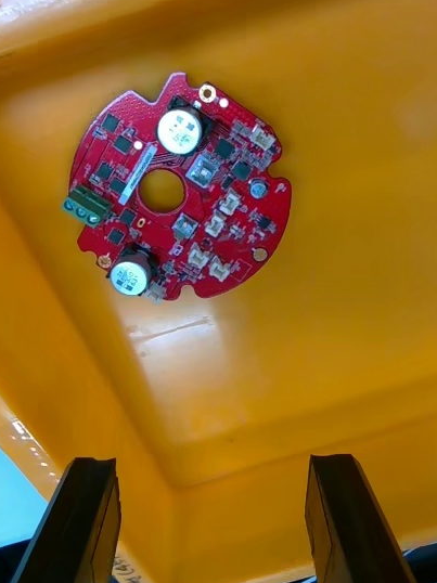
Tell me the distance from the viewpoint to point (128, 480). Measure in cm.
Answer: about 24.3 centimetres
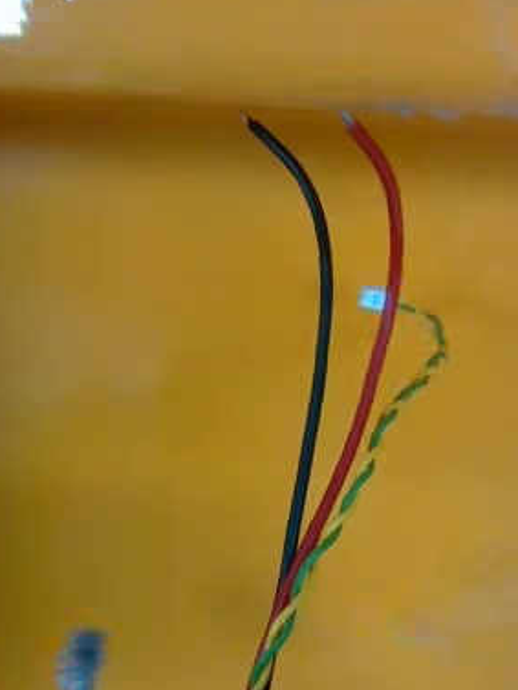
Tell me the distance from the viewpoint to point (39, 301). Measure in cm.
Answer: about 17.3 centimetres
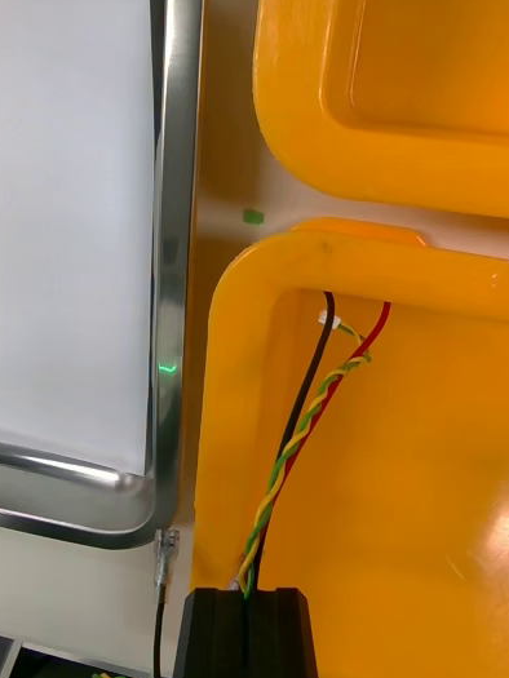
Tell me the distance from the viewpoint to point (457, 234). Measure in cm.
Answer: about 18.2 centimetres
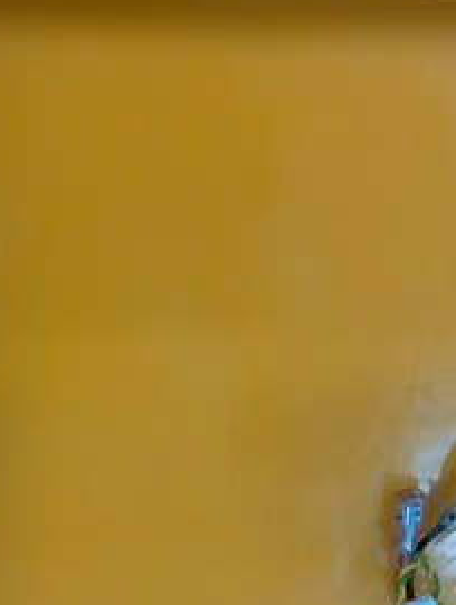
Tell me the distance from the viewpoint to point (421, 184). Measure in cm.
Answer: about 19.4 centimetres
